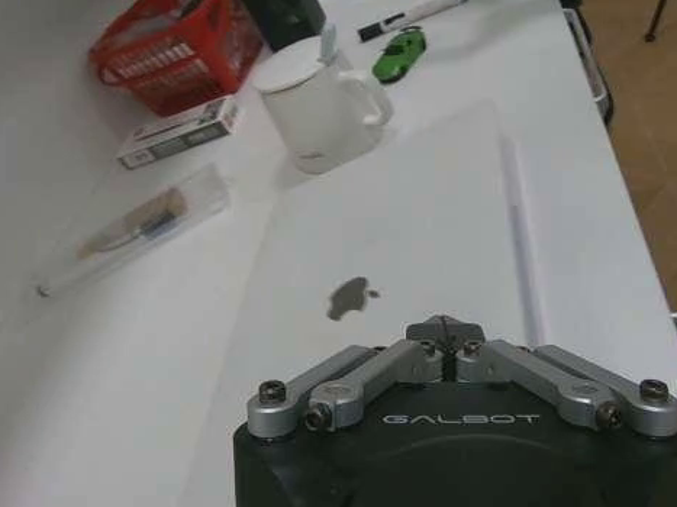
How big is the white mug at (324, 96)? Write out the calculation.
True size ≈ 11.8 cm
Edge pixels: (297, 42), (355, 157)
Size in pixels = sqrt((355 - 297)^2 + (157 - 42)^2) = 129 px
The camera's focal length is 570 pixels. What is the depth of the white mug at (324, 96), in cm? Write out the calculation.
Distance = focal length * true size / size in pixels = 570 * 11.8 / 129 = 52.1 cm
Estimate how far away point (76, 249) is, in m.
0.578
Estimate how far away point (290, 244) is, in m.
0.450
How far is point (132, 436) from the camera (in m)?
0.382
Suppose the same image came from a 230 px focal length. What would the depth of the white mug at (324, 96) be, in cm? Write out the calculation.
Distance = focal length * true size / size in pixels = 230 * 11.8 / 129 = 21.0 cm
